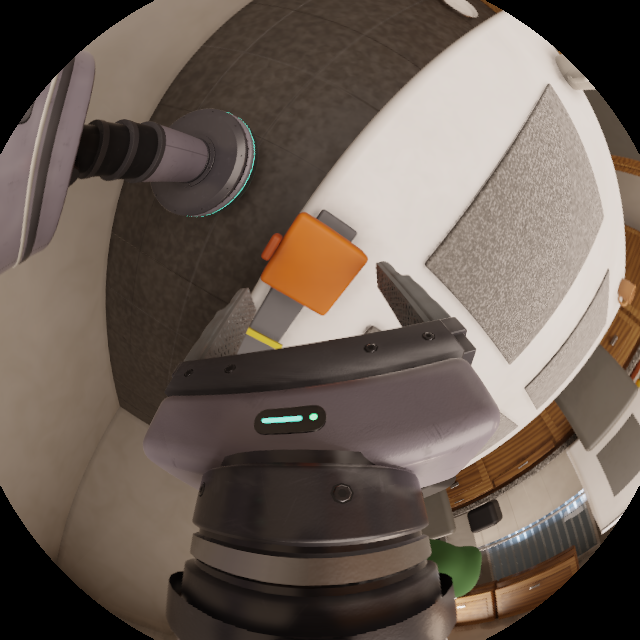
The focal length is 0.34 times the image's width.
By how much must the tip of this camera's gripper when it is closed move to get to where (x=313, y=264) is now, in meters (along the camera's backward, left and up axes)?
(-0.007, 0.000, 0.021)

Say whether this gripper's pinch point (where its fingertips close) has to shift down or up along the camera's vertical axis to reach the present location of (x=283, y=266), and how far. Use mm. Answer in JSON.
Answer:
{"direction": "up", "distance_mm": 20}

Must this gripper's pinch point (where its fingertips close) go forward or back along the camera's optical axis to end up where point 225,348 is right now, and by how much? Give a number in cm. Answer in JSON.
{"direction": "back", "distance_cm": 5.7}

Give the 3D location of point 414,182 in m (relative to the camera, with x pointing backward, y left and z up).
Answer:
(-0.187, -0.103, 0.149)

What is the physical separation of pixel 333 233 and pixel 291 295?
0.07 m

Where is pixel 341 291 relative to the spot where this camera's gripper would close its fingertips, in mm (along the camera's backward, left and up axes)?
(-21, -26, -1)

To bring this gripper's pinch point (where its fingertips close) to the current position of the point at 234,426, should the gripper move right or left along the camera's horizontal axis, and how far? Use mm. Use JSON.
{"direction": "left", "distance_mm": 17}

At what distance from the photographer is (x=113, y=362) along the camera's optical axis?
1.36 metres

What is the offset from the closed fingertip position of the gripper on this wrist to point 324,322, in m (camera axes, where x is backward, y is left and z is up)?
(-0.095, -0.012, -0.032)

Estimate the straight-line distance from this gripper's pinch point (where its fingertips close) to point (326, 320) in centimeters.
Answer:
9.9

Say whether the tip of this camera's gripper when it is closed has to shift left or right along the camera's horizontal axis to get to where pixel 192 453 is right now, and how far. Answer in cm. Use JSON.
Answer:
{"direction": "left", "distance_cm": 2.9}

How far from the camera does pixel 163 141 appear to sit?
0.906 feet

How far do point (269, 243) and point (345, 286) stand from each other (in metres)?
0.08

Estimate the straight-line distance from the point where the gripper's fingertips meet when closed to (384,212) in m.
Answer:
0.12

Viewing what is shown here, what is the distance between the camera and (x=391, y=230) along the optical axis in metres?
0.22

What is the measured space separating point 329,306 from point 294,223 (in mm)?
86

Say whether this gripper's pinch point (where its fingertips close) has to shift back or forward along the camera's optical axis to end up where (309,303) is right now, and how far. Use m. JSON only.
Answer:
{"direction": "forward", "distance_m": 0.027}

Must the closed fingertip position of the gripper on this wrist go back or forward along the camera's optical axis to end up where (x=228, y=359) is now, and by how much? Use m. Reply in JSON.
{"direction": "back", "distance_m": 0.105}

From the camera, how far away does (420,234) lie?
218mm

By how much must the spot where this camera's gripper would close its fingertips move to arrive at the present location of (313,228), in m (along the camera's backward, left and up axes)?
(0.010, 0.000, 0.049)
